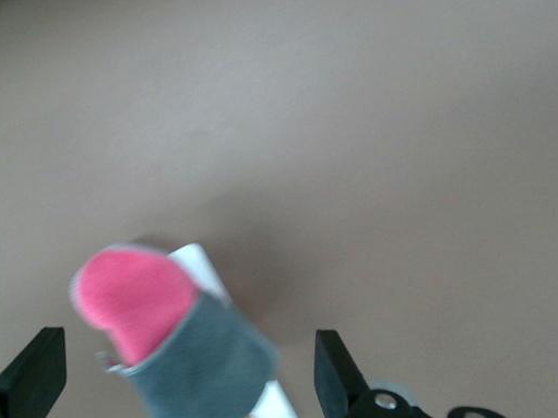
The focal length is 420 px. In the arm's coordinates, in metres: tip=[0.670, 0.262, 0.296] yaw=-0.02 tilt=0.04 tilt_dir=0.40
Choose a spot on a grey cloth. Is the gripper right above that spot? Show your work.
Grey cloth: at (200, 383)
Spot straight below the gripper: (200, 216)
Offset right in the image ≈ -0.003 m
Offset up in the image ≈ -0.115 m
Image right, in the arm's axes = (cos(yaw), sin(yaw)) = (cos(-0.02), sin(-0.02)) = (1.000, -0.020)
Image up, in the arm's axes = (-sin(yaw), cos(yaw)) = (0.020, 1.000)
Move = offset right × image right + offset up × image up = -0.003 × (1.000, -0.020) + (-0.115) × (0.020, 1.000) = (-0.005, -0.115) m
Target = tip + move = (0.670, 0.262) + (-0.005, -0.115) = (0.665, 0.147) m
Length of the move = √((-0.005)² + (-0.115)²) = 0.115 m
Lined up (within 0.02 m)? 0.115 ≥ 0.02, so no
